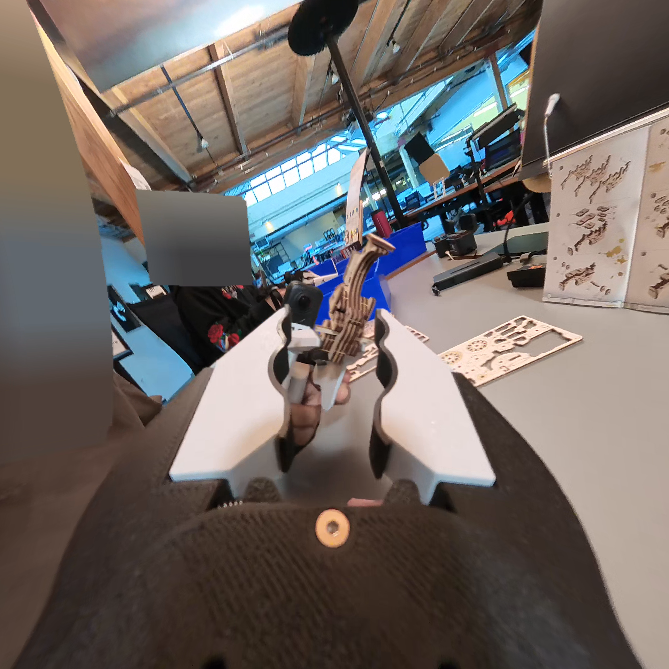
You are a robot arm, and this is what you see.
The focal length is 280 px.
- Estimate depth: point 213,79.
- 371.0 cm or so.
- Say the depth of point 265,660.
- Looks like 3.7 cm.
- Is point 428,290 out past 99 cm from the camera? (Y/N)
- N
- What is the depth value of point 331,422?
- 35.9 cm.
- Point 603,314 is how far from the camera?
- That's 29.3 cm.
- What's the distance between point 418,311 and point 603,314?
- Roughly 28.6 cm.
